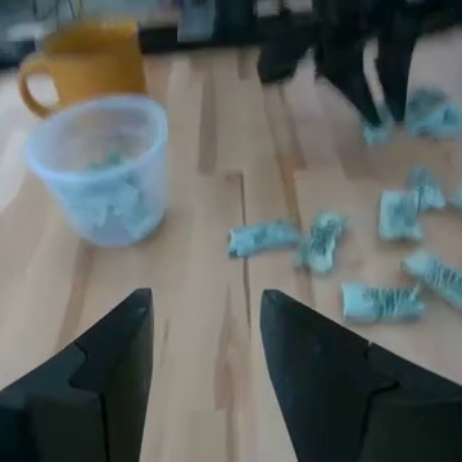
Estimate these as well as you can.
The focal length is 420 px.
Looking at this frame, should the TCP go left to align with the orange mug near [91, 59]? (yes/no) yes
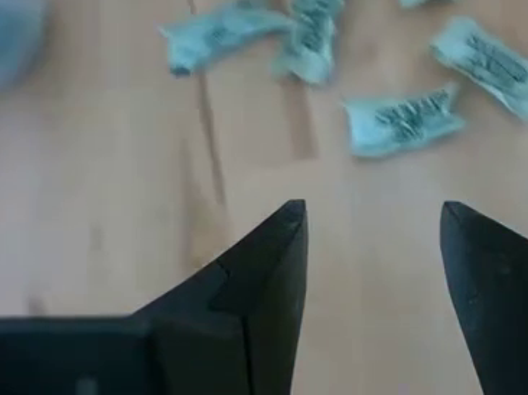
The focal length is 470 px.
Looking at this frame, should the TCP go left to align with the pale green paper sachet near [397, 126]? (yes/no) no
